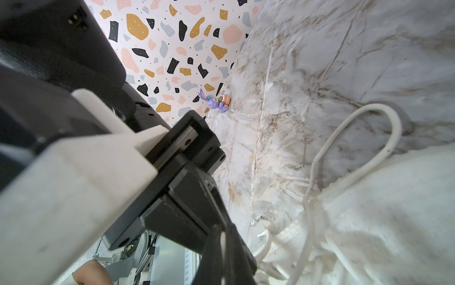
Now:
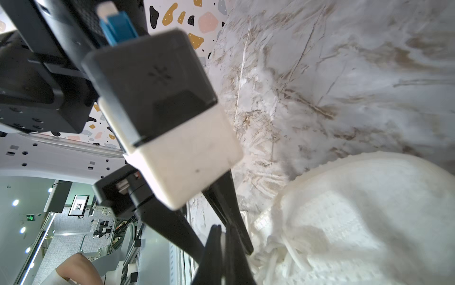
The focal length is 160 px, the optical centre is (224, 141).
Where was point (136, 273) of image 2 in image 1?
[149, 282]
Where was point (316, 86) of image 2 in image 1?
[357, 82]
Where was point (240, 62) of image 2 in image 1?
[266, 67]
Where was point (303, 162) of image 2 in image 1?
[344, 162]
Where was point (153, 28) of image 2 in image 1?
[181, 40]
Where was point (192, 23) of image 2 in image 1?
[217, 35]
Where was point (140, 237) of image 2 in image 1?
[154, 245]
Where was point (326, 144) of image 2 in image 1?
[374, 142]
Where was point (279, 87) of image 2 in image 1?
[311, 87]
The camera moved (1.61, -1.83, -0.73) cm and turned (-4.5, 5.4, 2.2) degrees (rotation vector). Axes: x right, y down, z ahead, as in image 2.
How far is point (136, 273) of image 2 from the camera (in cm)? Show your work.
Same point in image 1: (149, 282)
Lens distortion: small, but non-square pixels can throw off triangulation
Depth ≈ 64.2 cm
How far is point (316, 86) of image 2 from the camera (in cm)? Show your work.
Same point in image 1: (357, 82)
Lens distortion: small
Without the rotation = (357, 82) rotated by (4.5, -5.4, -2.2) degrees = (335, 67)
Shift in x = 335 - 316 = 19 px
Pixels from centre = 335 - 224 = 111 px
Depth = (focal length × move right - pixels from centre × move ahead) / shift = (160 × 1.61 - 111 × (-0.73)) / 19 = (257.6 - (-81.03)) / 19 = 338.63 / 19 = 17.8 cm
